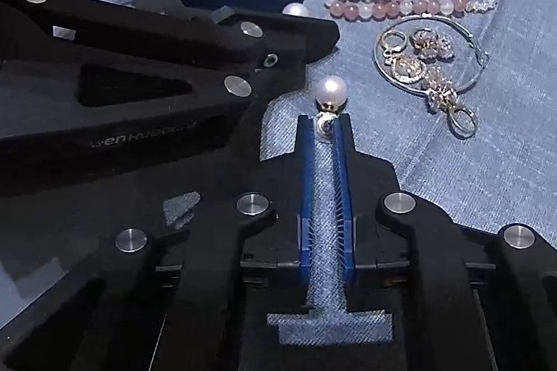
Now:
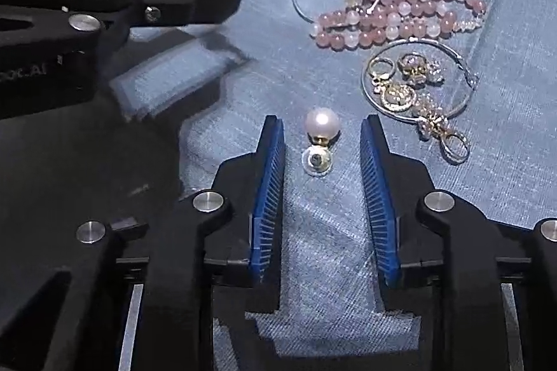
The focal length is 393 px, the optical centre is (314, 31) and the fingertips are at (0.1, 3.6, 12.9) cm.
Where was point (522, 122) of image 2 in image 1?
[530, 105]
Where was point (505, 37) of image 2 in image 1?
[517, 21]
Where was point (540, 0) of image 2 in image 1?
out of view
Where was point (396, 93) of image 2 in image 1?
[407, 65]
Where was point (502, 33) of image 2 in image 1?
[514, 17]
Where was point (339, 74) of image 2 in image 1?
[351, 45]
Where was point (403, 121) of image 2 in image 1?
[412, 93]
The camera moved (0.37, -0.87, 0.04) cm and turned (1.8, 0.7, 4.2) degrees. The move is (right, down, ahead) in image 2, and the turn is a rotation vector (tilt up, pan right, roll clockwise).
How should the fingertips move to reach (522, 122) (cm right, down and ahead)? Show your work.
In image 1: (530, 105)
Lens distortion: too large to triangulate
Estimated depth ≈ 13.2 cm
Right of the camera ≈ 8.0 cm
Down from the camera ≈ 3.5 cm
Offset = (right, down, depth) - fingertips = (8.0, 3.5, 13.2) - (0.1, 3.6, 12.9) = (7.9, -0.1, 0.3) cm
Would the fingertips close on that exact spot? no
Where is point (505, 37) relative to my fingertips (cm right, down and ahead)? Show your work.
In image 1: (517, 21)
Lens distortion: too large to triangulate
Estimated depth ≈ 16.1 cm
Right of the camera ≈ 8.6 cm
Down from the camera ≈ 0.3 cm
Offset = (right, down, depth) - fingertips = (8.6, 0.3, 16.1) - (0.1, 3.6, 12.9) = (8.5, -3.3, 3.2) cm
Would the fingertips close on that exact spot? no
